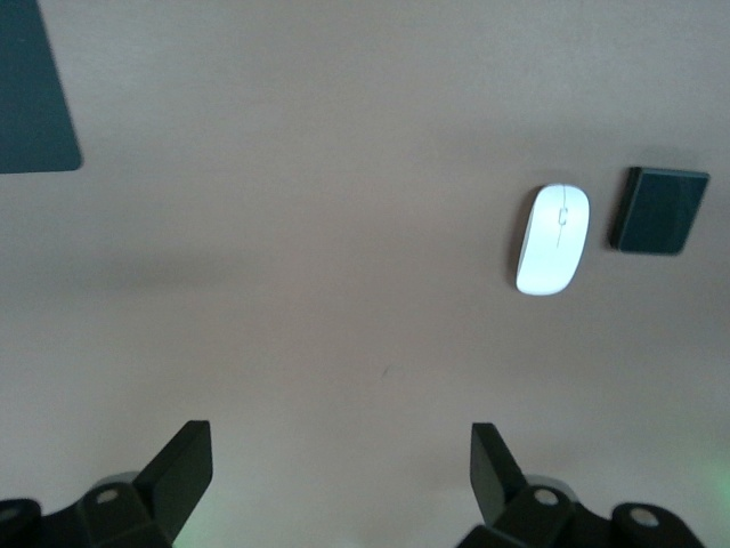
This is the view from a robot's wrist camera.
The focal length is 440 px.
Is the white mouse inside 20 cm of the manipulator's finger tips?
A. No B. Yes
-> A
